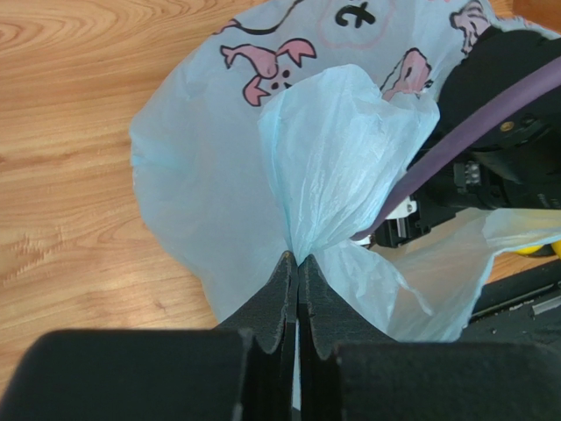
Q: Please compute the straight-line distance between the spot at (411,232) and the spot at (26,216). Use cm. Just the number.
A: 33.8
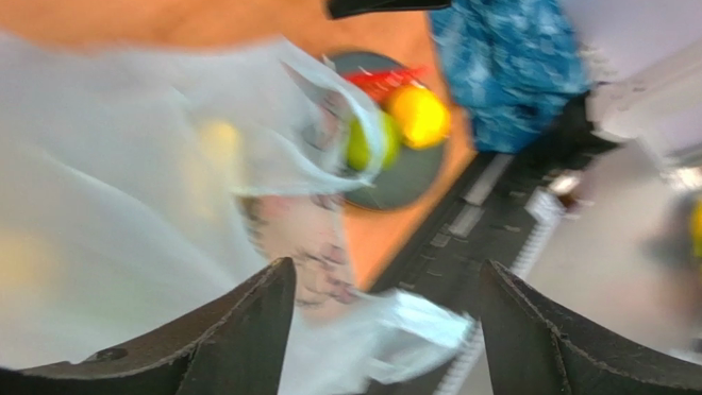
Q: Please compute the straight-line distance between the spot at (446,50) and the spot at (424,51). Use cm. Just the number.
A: 3.2
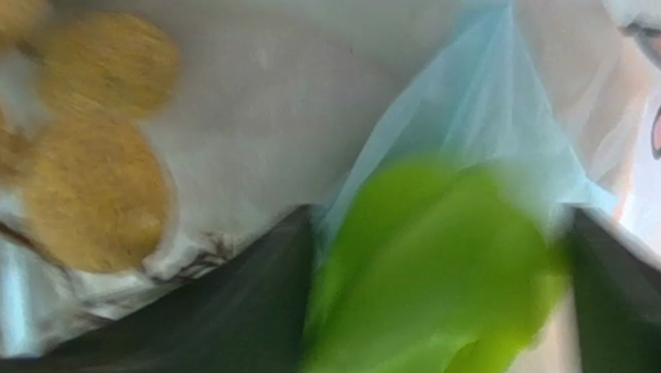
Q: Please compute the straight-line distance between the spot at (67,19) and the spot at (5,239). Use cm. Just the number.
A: 5.8
